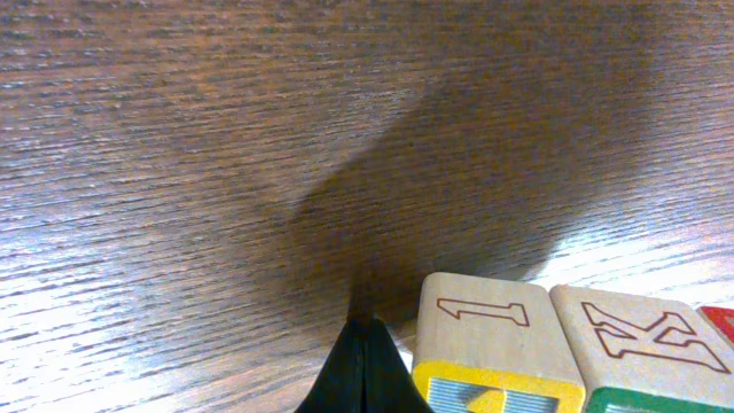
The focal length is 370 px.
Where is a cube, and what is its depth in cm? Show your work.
Pixel: (493, 359)
Edges: (416, 343), (565, 343)
Size in pixels = 565 - 416 = 149 px
Real size ≈ 3.1 cm
Depth = focal length * real size / size in pixels = 370 * 3.1 / 149 = 7.7 cm
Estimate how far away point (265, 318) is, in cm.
8.8
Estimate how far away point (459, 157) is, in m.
0.087
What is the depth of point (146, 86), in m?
0.064
